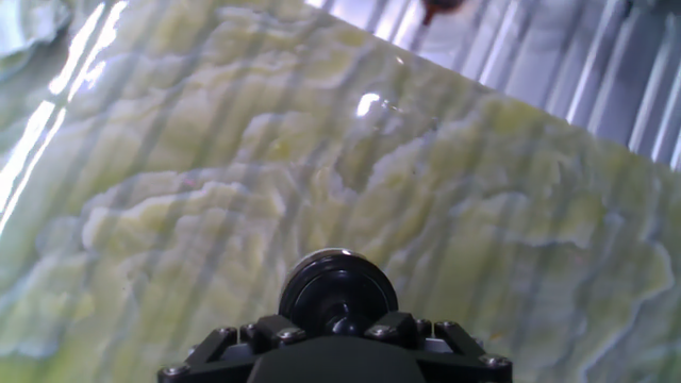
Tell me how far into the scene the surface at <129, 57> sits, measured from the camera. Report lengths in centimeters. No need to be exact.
38 centimeters or so.
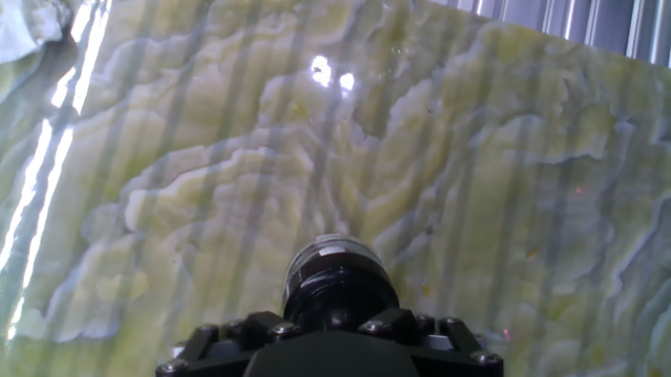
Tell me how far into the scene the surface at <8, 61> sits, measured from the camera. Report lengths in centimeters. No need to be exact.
34 centimeters or so.
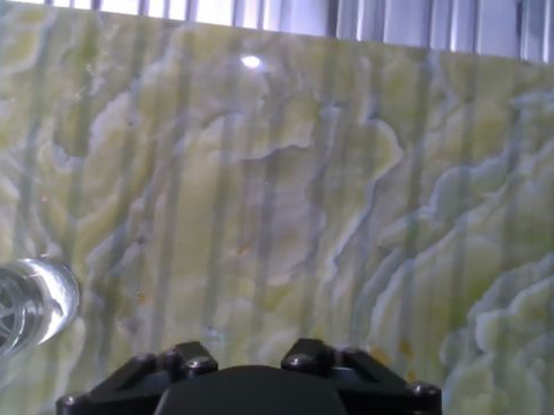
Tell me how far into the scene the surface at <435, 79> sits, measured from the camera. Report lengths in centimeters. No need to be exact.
45 centimeters or so.
